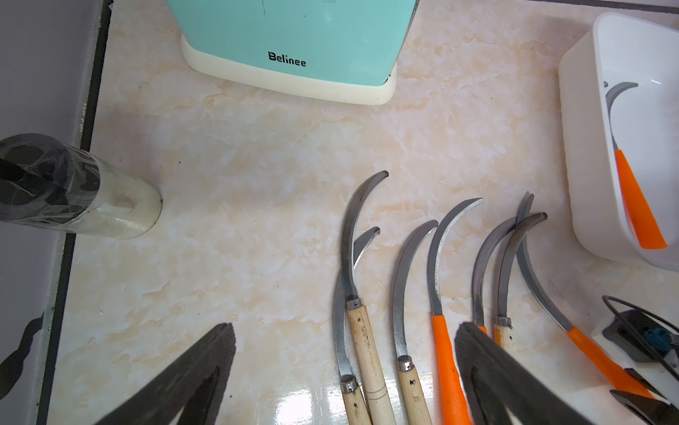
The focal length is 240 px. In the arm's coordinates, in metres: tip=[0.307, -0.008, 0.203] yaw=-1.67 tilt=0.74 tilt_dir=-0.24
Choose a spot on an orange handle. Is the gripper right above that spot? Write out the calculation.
Orange handle: pixel (442, 337)
Going straight down, the gripper lands at: (322, 294)
Gap right in the image: about 0.139 m
Gap up in the image: about -0.046 m
Image right, in the arm's axes = (cos(yaw), sin(yaw)) = (cos(-1.67), sin(-1.67)) = (-0.099, -0.995)
Image up, in the arm's axes = (-sin(yaw), cos(yaw)) = (0.995, -0.099)
Move = gap right * image right + gap up * image up = 0.139 * (-0.099, -0.995) + (-0.046) * (0.995, -0.099) = (-0.060, -0.134) m
Target = tip + move = (0.307, -0.008) + (-0.060, -0.134) = (0.247, -0.142) m
Distance to move = sqrt((-0.060)^2 + (-0.134)^2) = 0.147 m
Lined up (within 0.02 m)? 0.147 >= 0.02, so no
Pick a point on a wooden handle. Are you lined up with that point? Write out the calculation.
Wooden handle: pixel (359, 322)
Going straight down, the gripper lands at: (322, 294)
Gap right in the image: about 0.039 m
Gap up in the image: about -0.026 m
Image right, in the arm's axes = (cos(yaw), sin(yaw)) = (cos(-1.67), sin(-1.67)) = (-0.099, -0.995)
Image up, in the arm's axes = (-sin(yaw), cos(yaw)) = (0.995, -0.099)
Move = gap right * image right + gap up * image up = 0.039 * (-0.099, -0.995) + (-0.026) * (0.995, -0.099) = (-0.030, -0.036) m
Target = tip + move = (0.307, -0.008) + (-0.030, -0.036) = (0.277, -0.044) m
Distance to move = sqrt((-0.030)^2 + (-0.036)^2) = 0.047 m
Lined up (within 0.02 m)? 0.047 >= 0.02, so no
